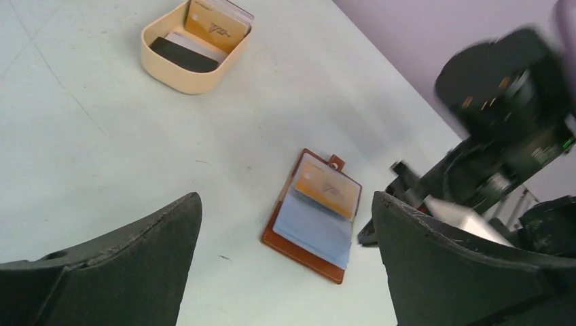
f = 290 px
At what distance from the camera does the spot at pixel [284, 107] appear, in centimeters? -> 45.4cm
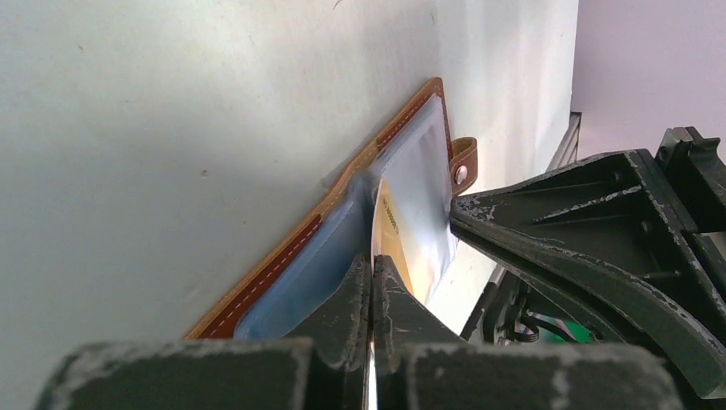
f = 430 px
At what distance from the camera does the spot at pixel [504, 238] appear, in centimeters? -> 18.5cm
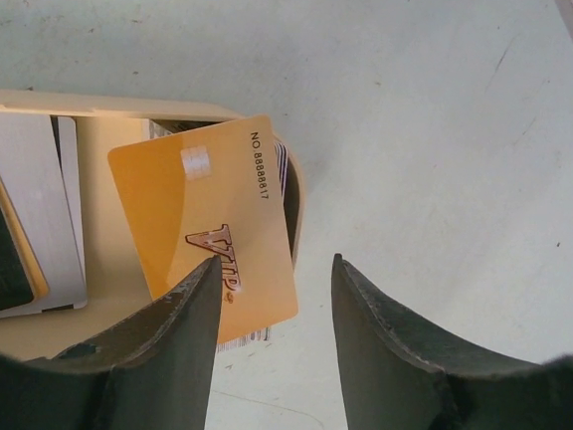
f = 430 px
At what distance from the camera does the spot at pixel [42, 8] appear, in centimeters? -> 15.5cm
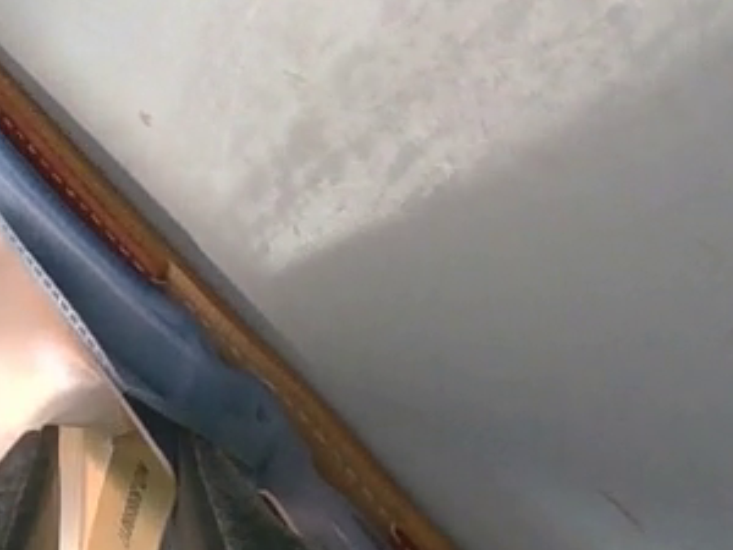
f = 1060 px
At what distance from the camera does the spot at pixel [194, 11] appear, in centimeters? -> 11.8cm
